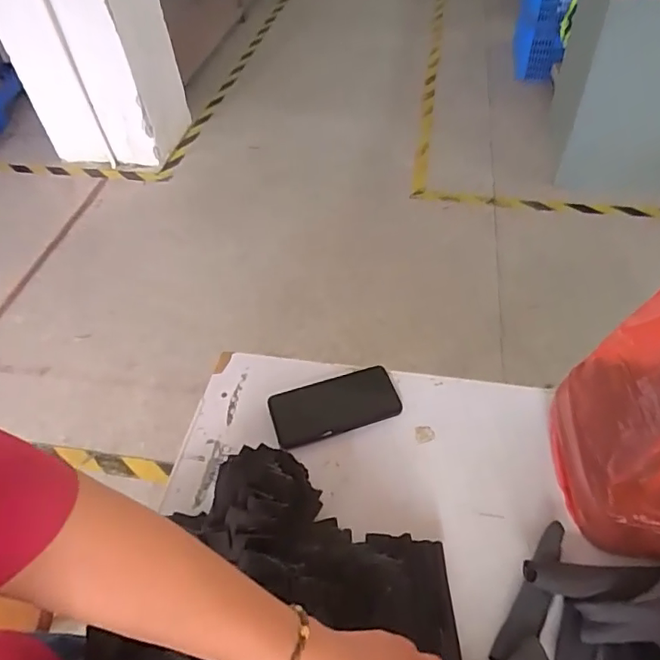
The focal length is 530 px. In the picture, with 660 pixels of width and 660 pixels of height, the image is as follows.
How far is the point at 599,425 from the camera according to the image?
54.0cm

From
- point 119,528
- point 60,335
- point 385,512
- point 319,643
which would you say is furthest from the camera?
point 60,335

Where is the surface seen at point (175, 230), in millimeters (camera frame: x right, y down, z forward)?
(-637, -415, 2167)

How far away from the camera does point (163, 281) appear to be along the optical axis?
6.572 ft

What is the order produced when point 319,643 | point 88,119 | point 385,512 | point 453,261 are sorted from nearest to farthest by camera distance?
point 319,643, point 385,512, point 453,261, point 88,119

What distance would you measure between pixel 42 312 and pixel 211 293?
0.629 metres

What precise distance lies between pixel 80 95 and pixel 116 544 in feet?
8.093

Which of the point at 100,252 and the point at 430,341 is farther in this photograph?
the point at 100,252

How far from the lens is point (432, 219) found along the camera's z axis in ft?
7.258

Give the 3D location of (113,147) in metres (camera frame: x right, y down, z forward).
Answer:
(-1.011, -0.858, 2.436)

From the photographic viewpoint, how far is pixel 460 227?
2.186 meters

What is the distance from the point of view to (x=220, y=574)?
376mm

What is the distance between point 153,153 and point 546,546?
2.372 metres

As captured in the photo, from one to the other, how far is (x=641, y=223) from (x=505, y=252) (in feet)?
1.694

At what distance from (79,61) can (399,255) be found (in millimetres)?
1557

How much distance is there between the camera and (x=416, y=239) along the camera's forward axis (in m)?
2.156

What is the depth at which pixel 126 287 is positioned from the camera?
78.47 inches

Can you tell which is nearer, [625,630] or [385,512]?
[625,630]

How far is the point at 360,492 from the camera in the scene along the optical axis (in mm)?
641

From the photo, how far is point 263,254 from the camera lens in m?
2.067

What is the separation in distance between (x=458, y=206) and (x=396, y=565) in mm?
1933

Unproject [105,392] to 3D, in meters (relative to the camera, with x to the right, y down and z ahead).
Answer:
(-0.708, 0.192, 1.706)
